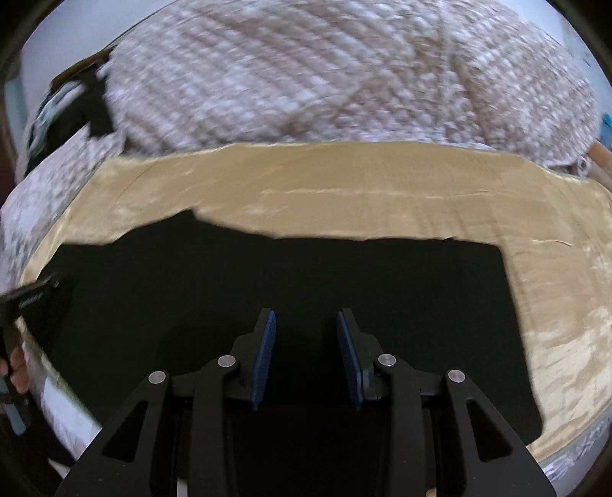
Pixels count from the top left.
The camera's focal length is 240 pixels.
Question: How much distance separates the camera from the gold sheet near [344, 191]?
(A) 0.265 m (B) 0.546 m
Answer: A

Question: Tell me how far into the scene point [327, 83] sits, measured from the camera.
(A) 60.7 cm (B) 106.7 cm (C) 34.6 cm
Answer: C

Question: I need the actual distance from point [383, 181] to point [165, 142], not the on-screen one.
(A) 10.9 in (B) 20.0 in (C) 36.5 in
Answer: B

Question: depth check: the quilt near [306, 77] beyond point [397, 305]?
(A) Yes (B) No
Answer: A

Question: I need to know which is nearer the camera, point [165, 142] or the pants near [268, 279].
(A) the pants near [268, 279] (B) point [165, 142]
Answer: A

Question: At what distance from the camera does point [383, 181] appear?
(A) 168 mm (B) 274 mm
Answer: B

